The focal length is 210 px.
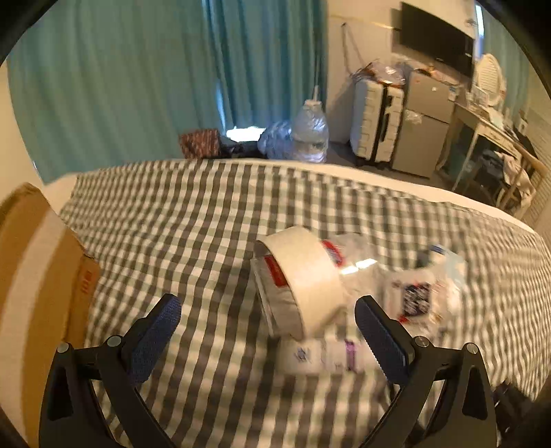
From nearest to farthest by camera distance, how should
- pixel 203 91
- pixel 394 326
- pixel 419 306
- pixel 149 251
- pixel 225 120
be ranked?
pixel 394 326 → pixel 419 306 → pixel 149 251 → pixel 203 91 → pixel 225 120

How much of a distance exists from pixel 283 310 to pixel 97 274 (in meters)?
0.231

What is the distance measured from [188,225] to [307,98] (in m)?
1.747

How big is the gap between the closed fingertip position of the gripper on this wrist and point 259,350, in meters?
0.058

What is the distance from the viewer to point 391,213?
21.1 centimetres

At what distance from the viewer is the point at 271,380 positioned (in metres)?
0.133

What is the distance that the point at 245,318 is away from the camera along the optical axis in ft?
0.537

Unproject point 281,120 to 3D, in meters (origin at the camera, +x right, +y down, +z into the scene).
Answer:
(0.131, -1.025, 1.689)

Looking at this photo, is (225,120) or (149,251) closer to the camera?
(149,251)

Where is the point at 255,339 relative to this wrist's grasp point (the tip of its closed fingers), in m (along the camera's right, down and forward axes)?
(-0.009, 0.047, 0.023)

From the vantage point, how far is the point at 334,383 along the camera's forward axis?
126 millimetres

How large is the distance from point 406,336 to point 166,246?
222 millimetres

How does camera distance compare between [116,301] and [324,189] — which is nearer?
[116,301]

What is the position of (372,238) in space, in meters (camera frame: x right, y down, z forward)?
(0.110, 0.003, 0.201)

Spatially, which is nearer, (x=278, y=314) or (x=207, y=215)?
(x=278, y=314)

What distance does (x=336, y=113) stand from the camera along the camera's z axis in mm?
1479

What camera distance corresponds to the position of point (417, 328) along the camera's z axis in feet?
0.442

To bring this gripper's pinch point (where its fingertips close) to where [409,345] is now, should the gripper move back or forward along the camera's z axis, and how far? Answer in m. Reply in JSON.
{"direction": "back", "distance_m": 0.071}

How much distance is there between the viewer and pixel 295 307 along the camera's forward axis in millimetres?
105

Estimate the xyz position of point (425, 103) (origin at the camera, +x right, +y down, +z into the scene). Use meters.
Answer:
(1.032, -0.860, 0.881)

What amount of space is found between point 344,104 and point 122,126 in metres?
1.569

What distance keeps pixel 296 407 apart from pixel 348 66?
186.0cm

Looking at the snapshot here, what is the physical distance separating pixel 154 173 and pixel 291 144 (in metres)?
1.172

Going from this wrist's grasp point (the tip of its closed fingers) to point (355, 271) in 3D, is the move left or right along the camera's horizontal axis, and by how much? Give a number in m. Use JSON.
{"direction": "right", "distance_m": 0.059}

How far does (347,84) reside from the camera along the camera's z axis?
4.154 ft

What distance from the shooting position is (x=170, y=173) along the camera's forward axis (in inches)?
10.73

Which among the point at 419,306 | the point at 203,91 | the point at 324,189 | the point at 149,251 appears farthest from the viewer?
the point at 203,91
